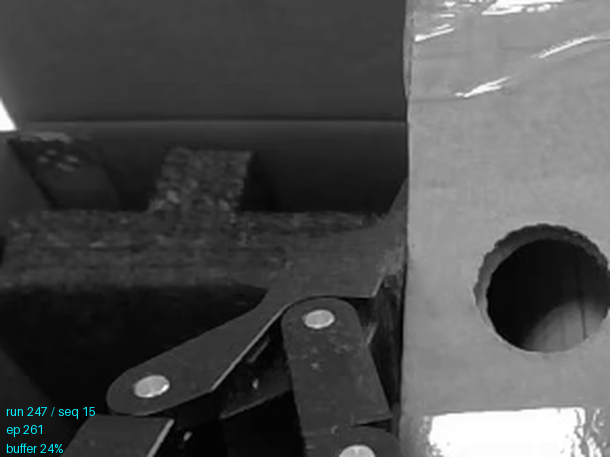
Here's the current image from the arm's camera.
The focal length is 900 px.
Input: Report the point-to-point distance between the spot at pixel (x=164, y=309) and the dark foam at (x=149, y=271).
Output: 1.9 centimeters or so.
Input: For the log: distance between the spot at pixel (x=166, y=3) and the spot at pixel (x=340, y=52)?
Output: Around 7.2 centimeters.
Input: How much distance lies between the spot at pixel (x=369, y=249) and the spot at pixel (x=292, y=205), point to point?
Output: I'd say 34.3 centimeters.
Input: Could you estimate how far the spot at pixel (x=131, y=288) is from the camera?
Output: 40.1 centimeters from the camera.
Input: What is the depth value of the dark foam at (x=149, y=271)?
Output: Its depth is about 40.1 centimeters.
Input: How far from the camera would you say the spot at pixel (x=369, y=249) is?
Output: Roughly 13.2 centimeters from the viewpoint.
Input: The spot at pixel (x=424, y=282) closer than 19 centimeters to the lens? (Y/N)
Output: Y
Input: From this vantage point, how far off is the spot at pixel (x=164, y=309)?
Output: Estimated at 40.9 centimeters.
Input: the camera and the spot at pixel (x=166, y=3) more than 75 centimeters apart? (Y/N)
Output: N
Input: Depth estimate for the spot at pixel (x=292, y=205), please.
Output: Close to 47.4 centimeters.
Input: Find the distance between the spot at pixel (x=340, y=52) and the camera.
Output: It's about 39.2 centimeters away.
